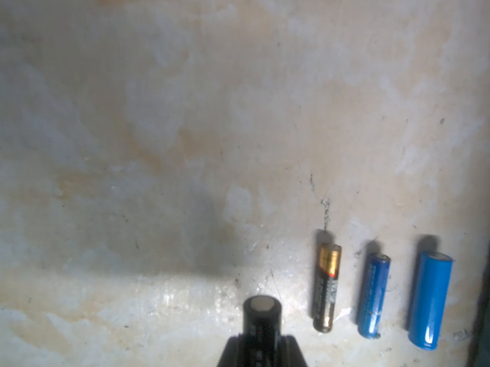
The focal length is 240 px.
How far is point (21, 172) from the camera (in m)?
0.104
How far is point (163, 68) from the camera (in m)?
0.103
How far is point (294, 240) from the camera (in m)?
0.124
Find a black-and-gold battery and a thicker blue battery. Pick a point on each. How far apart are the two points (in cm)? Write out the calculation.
Black-and-gold battery: at (331, 251), depth ~ 11.8 cm
Thicker blue battery: at (435, 263), depth ~ 12.3 cm
Gap across the image ~ 5.4 cm
Depth gap = 12.3 - 11.8 = 0.5 cm
Total distance = sqrt(gap across the image**2 + depth gap**2) = sqrt(5.4**2 + 0.5**2) = 5.4 cm
